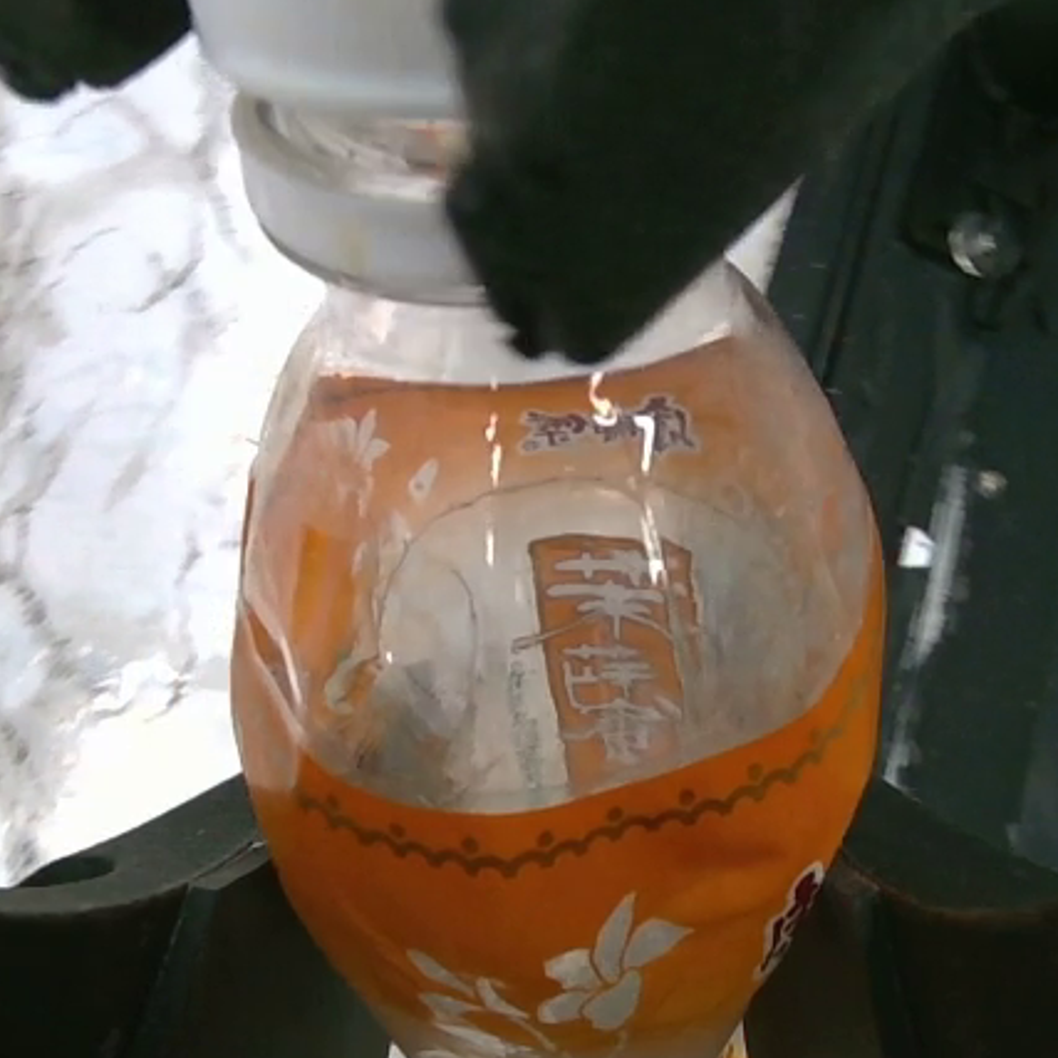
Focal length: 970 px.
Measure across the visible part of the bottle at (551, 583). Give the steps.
Real size ≈ 5.2 cm
Edges: (242, 588), (881, 578)
Apparent size = √((881 − 242)² + (588 − 578)²) = 639 px
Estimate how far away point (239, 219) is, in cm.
31.4
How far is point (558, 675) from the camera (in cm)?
6.5
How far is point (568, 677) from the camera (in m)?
0.065
